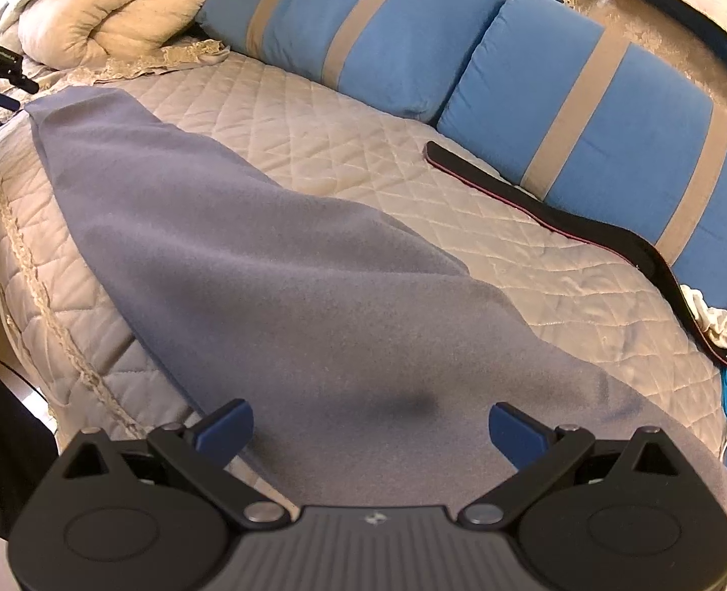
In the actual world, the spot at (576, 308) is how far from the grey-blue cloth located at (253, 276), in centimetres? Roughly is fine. 30cm
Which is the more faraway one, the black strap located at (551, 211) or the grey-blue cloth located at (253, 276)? The black strap
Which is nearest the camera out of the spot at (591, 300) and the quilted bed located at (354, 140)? The spot at (591, 300)
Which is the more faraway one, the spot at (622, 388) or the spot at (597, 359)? The spot at (597, 359)
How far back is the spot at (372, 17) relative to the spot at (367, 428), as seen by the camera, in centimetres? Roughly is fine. 36cm
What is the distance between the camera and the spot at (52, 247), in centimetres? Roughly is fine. 21cm
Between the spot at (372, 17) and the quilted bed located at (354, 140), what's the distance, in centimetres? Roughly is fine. 29cm
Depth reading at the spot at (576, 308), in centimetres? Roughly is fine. 33cm
